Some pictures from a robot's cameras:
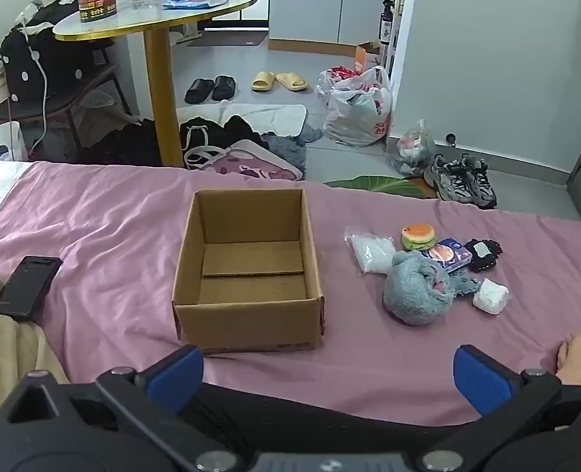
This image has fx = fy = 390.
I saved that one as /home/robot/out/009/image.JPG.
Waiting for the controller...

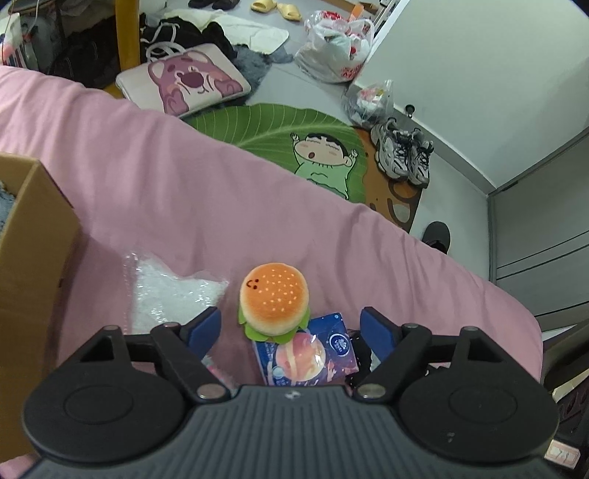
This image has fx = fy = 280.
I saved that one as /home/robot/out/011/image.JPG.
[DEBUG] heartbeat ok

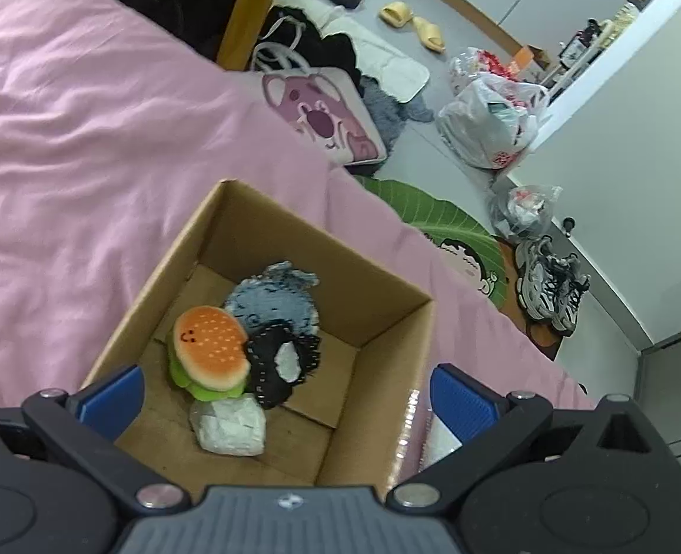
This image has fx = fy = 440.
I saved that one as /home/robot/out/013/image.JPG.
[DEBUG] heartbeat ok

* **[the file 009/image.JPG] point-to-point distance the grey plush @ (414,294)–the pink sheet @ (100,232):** 0.46 meters
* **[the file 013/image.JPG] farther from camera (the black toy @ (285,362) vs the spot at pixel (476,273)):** the spot at pixel (476,273)
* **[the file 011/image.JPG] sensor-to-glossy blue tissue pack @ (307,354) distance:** 0.18 meters
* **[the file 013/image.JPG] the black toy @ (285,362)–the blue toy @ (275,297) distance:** 0.04 meters
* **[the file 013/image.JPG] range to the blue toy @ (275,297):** 0.27 meters
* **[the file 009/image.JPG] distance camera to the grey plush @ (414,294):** 0.41 meters
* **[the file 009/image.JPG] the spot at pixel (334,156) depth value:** 1.47 meters
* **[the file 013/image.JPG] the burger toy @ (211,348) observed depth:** 0.23 meters
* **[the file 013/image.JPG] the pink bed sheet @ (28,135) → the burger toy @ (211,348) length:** 0.23 meters
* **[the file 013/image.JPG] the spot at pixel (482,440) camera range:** 0.08 meters
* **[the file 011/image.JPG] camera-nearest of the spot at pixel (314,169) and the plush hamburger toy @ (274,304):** the plush hamburger toy @ (274,304)
